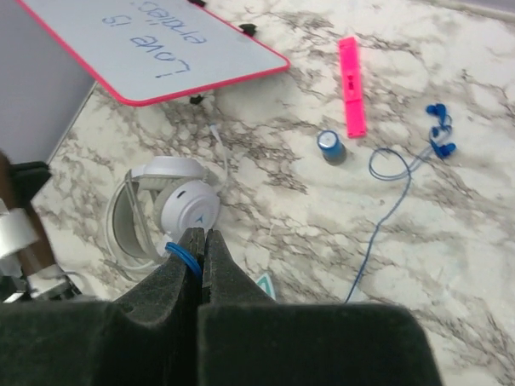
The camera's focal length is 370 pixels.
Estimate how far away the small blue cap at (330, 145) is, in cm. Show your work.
True size ≈ 4.3 cm
Endpoints: (323, 131), (337, 158)
Size in pixels = √((337 − 323)² + (158 − 131)²) = 30 px
Depth = focal length × true size ÷ size in pixels = 370 × 4.3 ÷ 30 = 53.0 cm
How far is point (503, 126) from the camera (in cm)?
45.4
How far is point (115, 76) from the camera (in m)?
0.460
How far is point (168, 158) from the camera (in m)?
0.565
